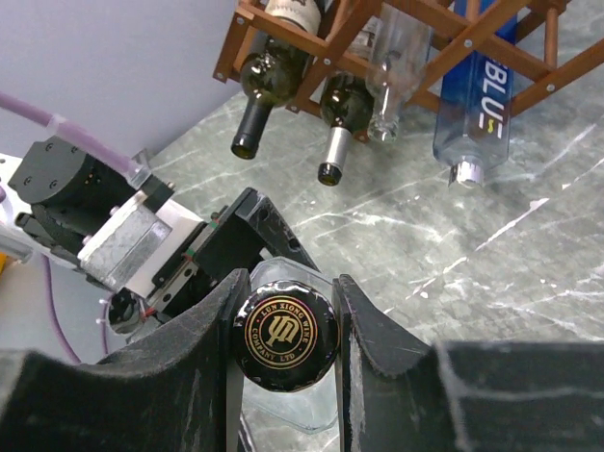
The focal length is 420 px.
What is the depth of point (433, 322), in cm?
45.7
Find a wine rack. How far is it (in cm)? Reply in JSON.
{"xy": [464, 34], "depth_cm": 40.4}
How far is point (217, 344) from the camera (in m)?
0.096
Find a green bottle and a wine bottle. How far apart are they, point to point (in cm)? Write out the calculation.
Green bottle: at (348, 101), depth ≈ 51.8 cm
Wine bottle: at (405, 34), depth ≈ 44.2 cm
Offset across the image ≈ 7.3 cm
Depth offset = 51.8 - 44.2 = 7.6 cm
Total distance = √(offset across the image² + depth offset²) = √(7.3² + 7.6²) = 10.5 cm
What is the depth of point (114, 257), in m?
0.223
